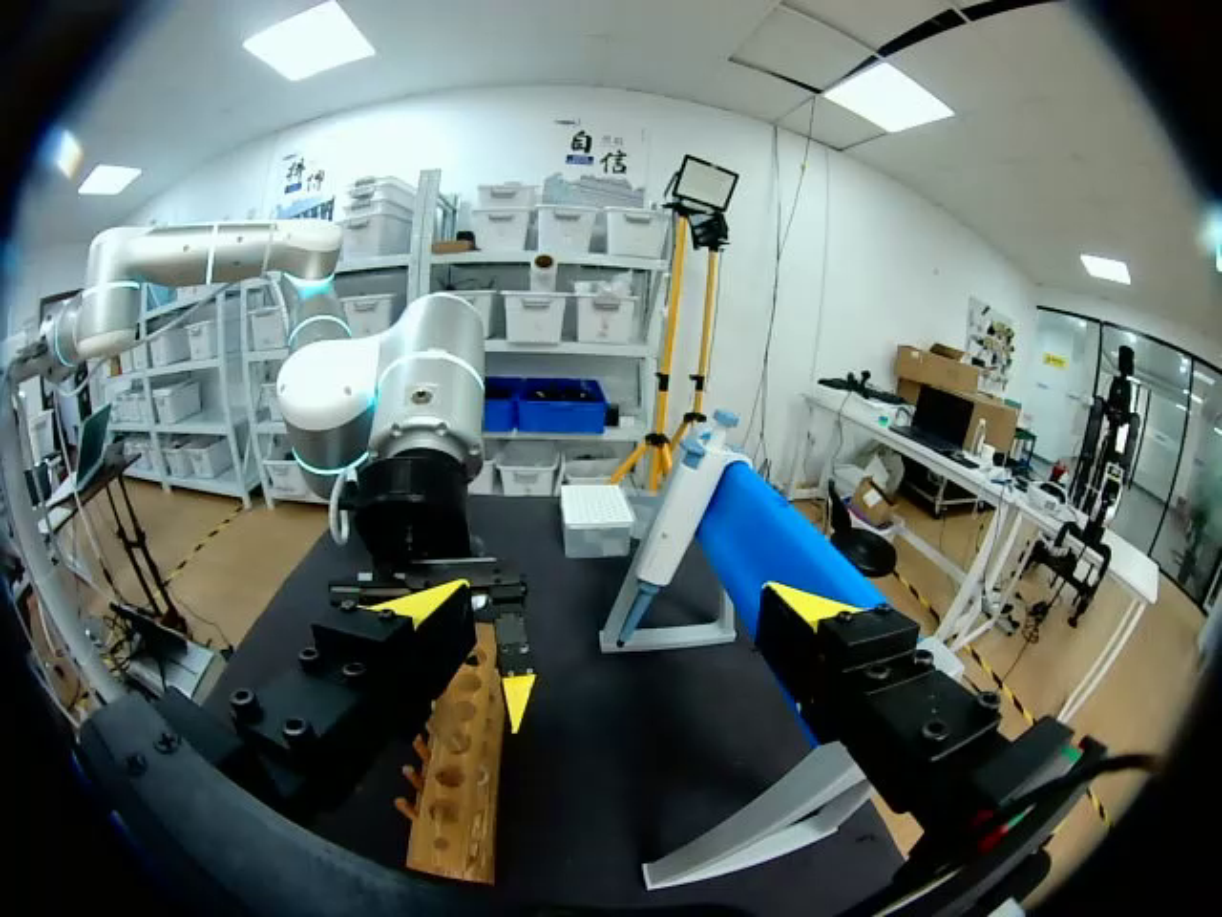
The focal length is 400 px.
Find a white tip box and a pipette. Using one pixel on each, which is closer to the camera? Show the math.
White tip box: at (596, 518), depth ≈ 59.8 cm
Pipette: at (669, 518), depth ≈ 29.0 cm
Depths: 29.0 < 59.8
Closer to the camera: pipette
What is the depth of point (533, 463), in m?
2.182
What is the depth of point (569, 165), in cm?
194.4
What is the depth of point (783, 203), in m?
2.172
